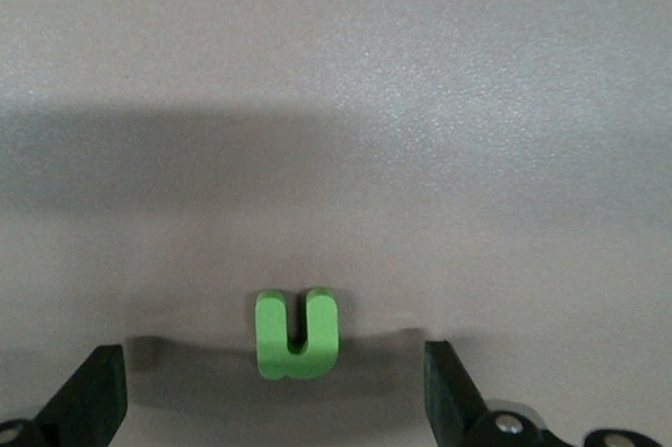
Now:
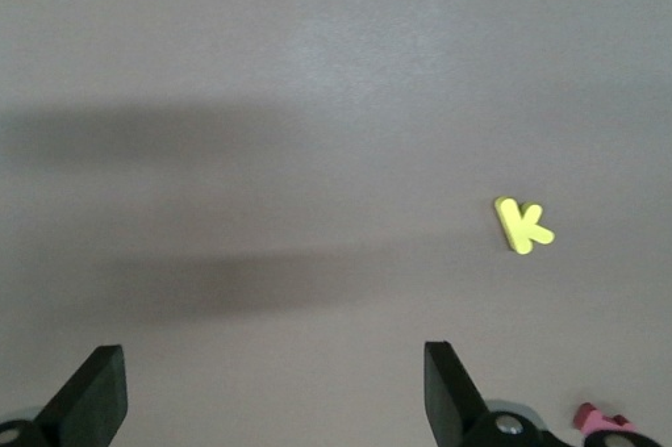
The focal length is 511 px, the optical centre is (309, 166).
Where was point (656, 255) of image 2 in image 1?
out of view
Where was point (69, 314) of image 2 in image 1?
[346, 434]
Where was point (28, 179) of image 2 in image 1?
[316, 197]
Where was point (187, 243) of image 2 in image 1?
[560, 329]
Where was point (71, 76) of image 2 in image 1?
[414, 28]
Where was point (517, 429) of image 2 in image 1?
on the gripper
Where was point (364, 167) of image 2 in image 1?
out of view
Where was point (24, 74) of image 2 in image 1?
[337, 16]
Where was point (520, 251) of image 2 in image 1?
out of view
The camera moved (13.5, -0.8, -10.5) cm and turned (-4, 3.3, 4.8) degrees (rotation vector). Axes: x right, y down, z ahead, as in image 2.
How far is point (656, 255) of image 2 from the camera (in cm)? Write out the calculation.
Same point in image 1: out of view, so can't triangulate
Depth ≈ 28.9 cm
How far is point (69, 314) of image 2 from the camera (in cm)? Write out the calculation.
Same point in image 1: (346, 434)
Lens distortion: small
With the camera's turn undone = (346, 434) rotated by (4, -3.3, -4.8) degrees = (336, 387)
Shift in x = 336 − 69 = 267 px
Pixels from centre = 336 − 309 = 27 px
Depth = (focal length × move right − pixels from centre × move ahead) / shift = (511 × 13.5 − 27 × (-10.5)) / 267 = (6898.5 − (-283.5)) / 267 = 7182 / 267 = 26.9 cm
